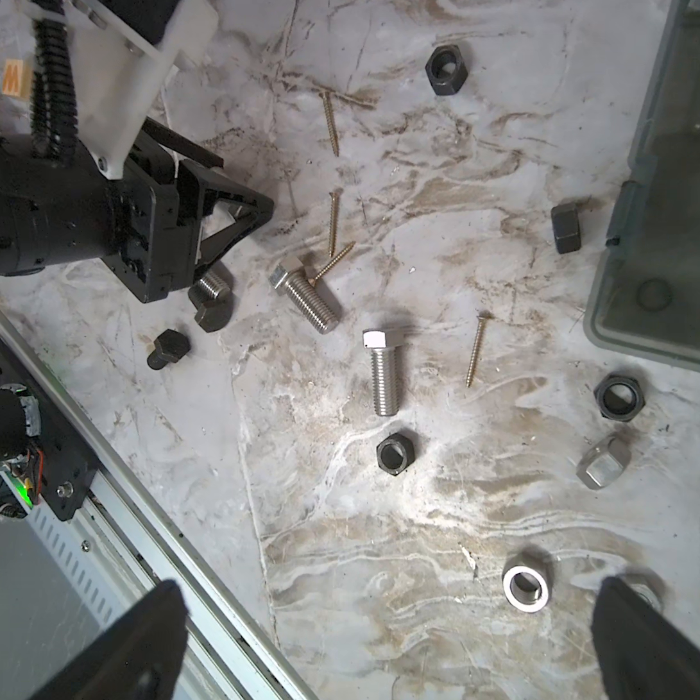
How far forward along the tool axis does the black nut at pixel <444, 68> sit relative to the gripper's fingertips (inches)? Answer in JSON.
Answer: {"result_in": 9.2}
